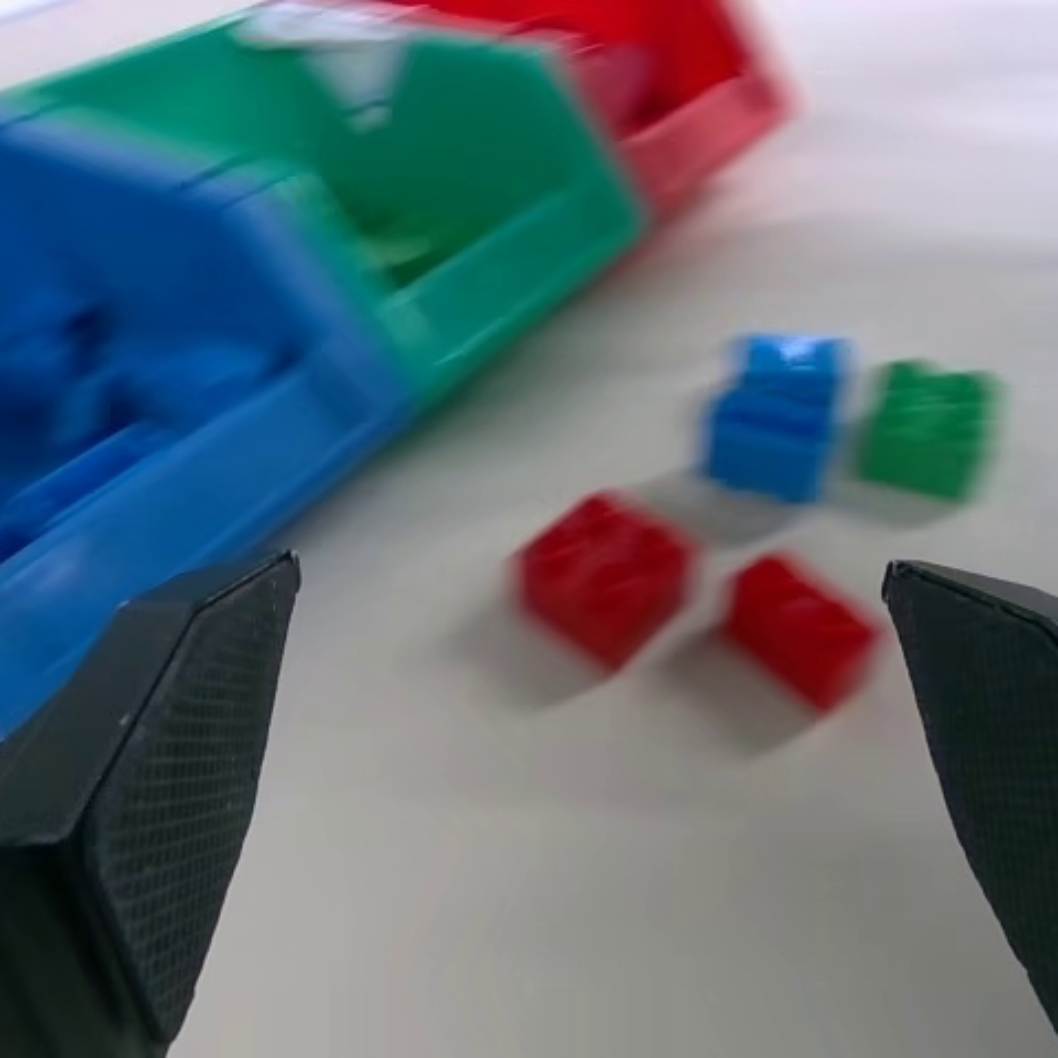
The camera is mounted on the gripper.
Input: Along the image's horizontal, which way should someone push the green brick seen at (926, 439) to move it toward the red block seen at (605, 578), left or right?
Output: Left
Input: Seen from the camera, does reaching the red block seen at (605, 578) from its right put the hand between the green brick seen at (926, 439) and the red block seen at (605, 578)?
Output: Yes
